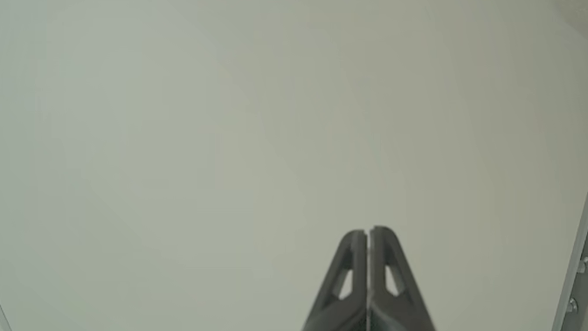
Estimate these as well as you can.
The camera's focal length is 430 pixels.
estimated 3D distance, the spot at pixel (51,78) to the spot at pixel (158,257) = 333 mm
camera-to-spot at pixel (28,56) distance = 690 mm
the spot at pixel (146,99) camera depth = 701 mm
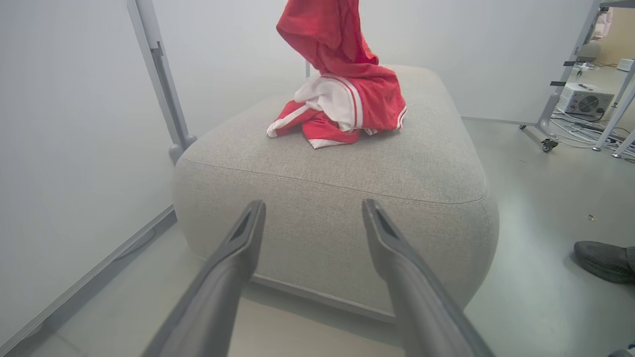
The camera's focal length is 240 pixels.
estimated 3D distance, the seat near (348,168) to the clothing near (348,99) = 102 mm
camera-to-clothing near (348,99) distance = 352 mm
the seat near (348,168) camera depth = 336 mm
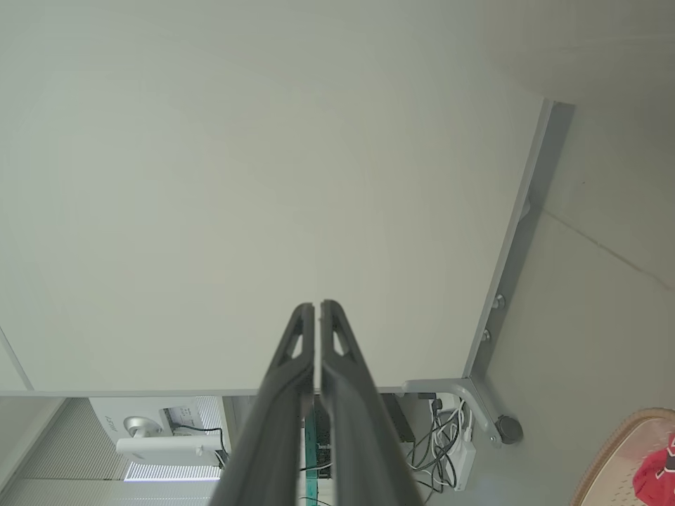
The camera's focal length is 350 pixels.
estimated 3D distance, the basket near (617,443) to the spot at pixel (520,238) = 475 mm
camera-to-basket near (617,443) distance = 387 mm
the spot at pixel (593,436) camera depth = 589 mm
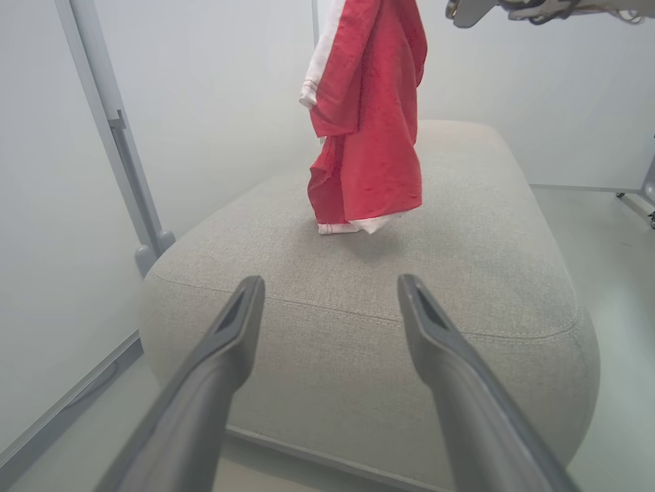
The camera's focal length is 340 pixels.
estimated 3D distance, the spot at pixel (228,24) to the grey seat near (460,274) = 861 mm
camera-to-grey seat near (460,274) distance = 331 mm
the spot at pixel (475,290) camera depth = 316 mm
